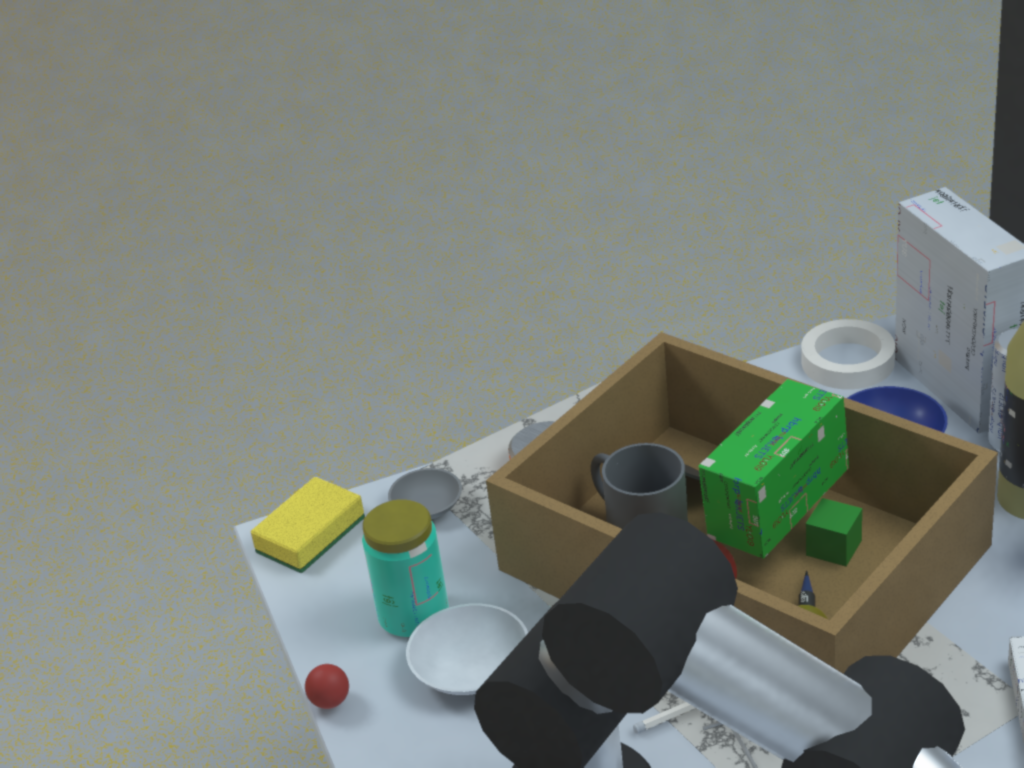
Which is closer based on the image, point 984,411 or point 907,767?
point 907,767

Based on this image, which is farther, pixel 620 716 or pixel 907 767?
pixel 620 716

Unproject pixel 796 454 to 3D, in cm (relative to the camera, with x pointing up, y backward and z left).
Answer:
(-6.8, -174.8, -27.4)

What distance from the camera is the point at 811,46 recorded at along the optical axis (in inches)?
163.64

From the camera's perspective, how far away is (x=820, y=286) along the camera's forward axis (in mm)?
3365

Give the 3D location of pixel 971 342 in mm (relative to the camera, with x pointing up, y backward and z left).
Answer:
(44, -1924, -487)

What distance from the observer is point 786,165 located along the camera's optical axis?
12.253ft

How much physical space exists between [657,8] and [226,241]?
4.316 feet

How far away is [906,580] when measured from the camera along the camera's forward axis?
167.3 centimetres

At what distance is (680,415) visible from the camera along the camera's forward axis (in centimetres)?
201.1

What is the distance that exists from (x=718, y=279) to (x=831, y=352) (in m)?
1.308

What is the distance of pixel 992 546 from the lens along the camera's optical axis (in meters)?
1.827

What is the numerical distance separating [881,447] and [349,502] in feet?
1.841

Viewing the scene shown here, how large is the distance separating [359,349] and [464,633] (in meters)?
1.609

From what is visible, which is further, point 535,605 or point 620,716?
point 535,605

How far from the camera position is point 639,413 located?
1972 millimetres

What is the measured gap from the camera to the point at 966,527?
1754 millimetres
